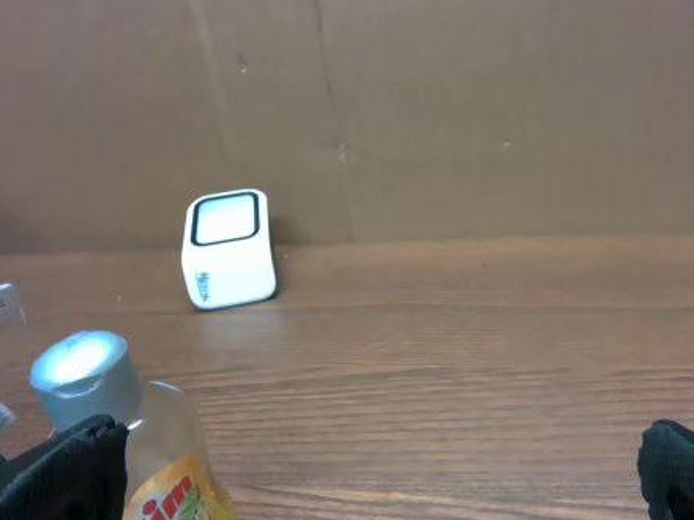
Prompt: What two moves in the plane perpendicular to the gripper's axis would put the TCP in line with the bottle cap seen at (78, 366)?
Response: Left by 11.5 cm, down by 4.1 cm

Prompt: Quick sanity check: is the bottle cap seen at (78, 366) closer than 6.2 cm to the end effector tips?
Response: Nope

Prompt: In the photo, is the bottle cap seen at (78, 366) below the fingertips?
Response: Nope

